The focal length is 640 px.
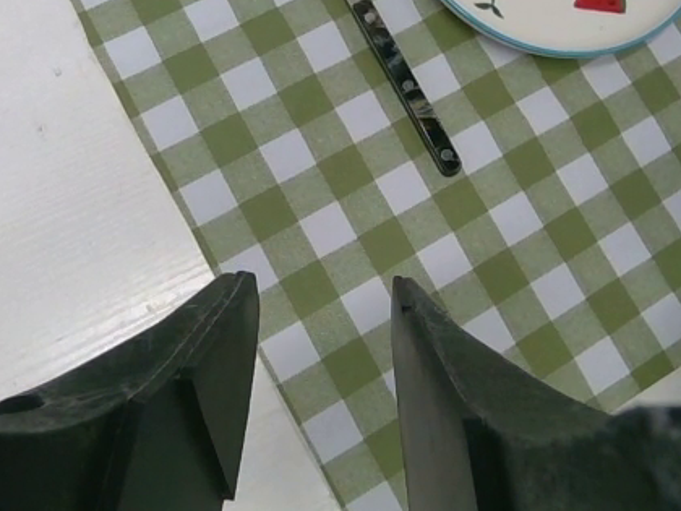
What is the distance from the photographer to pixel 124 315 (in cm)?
34.0

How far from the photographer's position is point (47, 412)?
70 millimetres

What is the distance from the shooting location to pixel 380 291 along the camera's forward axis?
35.6 centimetres

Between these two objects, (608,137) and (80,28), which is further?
(608,137)

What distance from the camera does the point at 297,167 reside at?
359mm

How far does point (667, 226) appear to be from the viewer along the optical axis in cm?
37.8

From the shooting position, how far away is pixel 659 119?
386 millimetres

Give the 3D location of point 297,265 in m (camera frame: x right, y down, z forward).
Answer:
(-0.024, 0.005, 0.352)

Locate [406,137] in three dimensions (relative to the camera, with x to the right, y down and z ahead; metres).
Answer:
(0.038, -0.069, 0.368)

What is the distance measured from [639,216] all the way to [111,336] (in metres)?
0.31

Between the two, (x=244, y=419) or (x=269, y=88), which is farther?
(x=269, y=88)

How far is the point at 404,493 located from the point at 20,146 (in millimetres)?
281

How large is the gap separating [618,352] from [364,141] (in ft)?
0.62

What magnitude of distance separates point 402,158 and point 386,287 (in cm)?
7.6

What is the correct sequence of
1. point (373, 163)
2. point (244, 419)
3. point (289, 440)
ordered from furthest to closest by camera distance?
point (373, 163) → point (289, 440) → point (244, 419)

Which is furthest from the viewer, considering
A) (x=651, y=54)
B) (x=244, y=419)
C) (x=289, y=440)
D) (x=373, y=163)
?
(x=651, y=54)

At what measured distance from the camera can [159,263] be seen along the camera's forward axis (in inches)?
13.58

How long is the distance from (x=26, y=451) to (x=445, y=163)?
13.10 inches

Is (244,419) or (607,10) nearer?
(244,419)

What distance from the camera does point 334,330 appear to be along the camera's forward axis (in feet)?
1.15

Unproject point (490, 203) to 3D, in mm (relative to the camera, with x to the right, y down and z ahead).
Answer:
(87, -30, 368)

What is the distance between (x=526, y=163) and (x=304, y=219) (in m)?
0.14

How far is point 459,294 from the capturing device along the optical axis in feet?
1.18
